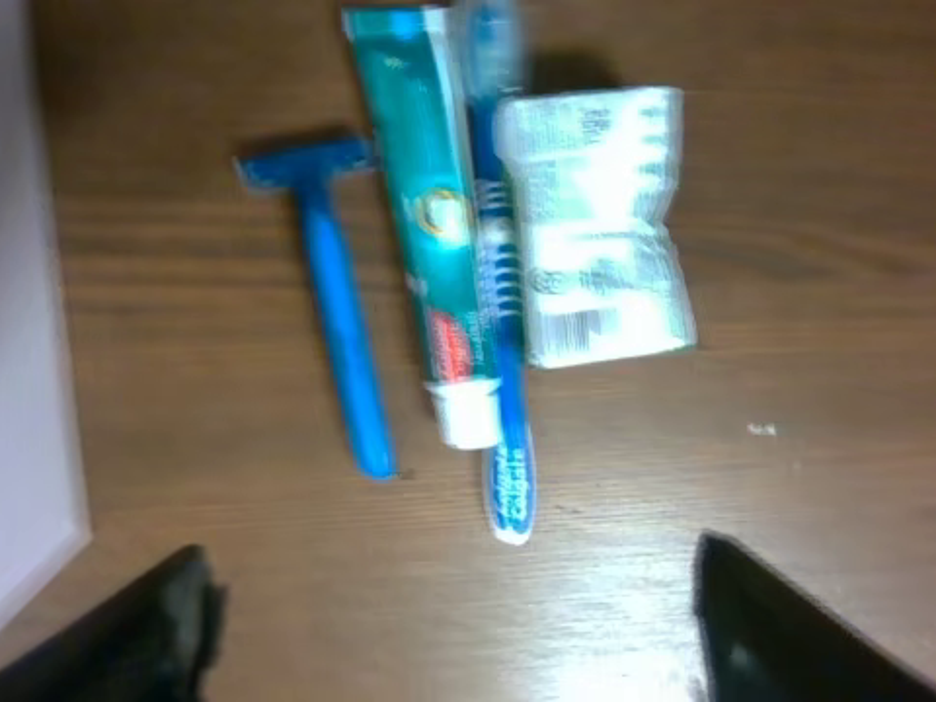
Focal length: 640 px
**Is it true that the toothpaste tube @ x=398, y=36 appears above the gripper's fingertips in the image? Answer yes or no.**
Yes.

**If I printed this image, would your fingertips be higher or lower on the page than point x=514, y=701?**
In the image, the fingertips appear higher than point x=514, y=701.

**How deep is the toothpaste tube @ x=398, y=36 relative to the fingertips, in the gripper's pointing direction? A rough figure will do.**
Still 16 cm.

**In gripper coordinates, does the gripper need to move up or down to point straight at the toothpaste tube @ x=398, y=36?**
Shift up.

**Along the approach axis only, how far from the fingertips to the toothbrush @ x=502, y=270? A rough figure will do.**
Close to 13 cm.

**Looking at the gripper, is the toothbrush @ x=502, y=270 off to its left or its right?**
Right for the toothbrush @ x=502, y=270.

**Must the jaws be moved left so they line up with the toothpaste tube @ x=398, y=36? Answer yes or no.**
Yes

